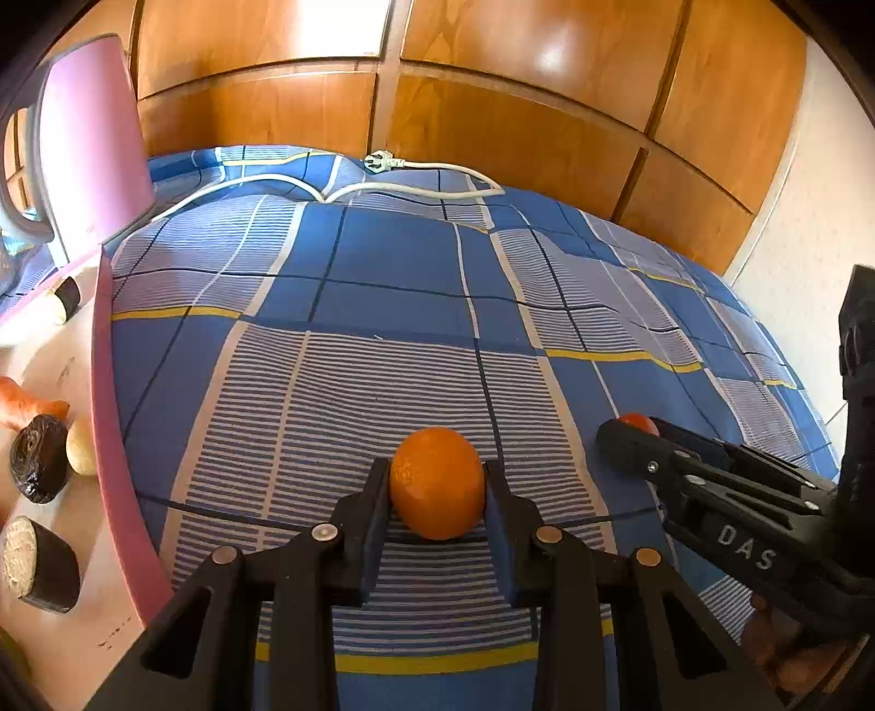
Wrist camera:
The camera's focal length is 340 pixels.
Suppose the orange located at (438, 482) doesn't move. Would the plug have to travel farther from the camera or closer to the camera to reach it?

closer

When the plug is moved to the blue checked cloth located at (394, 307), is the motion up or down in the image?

down

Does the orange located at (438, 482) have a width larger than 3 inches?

no

